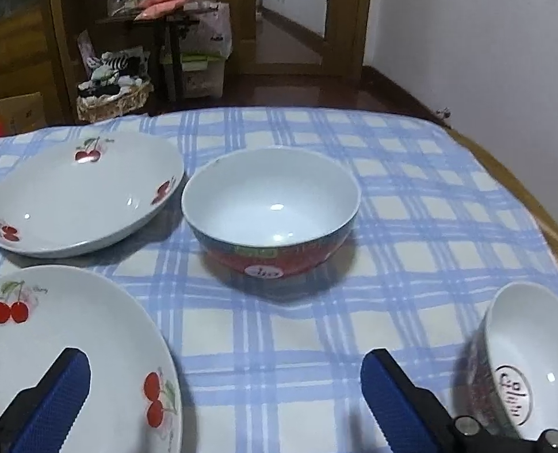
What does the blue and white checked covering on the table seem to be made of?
Fabric or a cloth-like material
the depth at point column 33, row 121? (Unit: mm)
980
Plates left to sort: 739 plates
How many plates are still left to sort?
739 plates
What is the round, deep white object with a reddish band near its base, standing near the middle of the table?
It is a bowl.
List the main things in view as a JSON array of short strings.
["two white plates with cherry designs", "white bowl", "white cup", "blue and white checked tablecloth", "black gripper fingers", "dark stand in the background"]
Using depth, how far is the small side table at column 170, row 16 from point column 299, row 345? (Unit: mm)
1162
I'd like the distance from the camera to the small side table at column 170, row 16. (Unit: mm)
990
